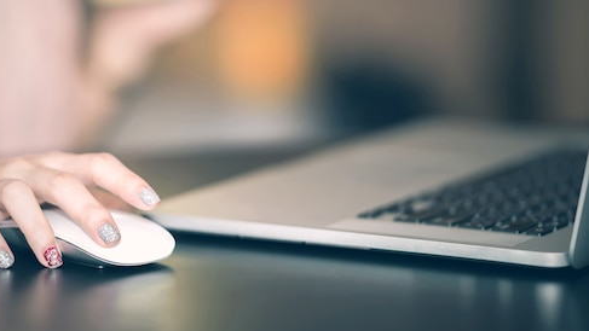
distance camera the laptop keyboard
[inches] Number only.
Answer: 36.3
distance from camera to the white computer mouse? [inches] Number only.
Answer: 31.7
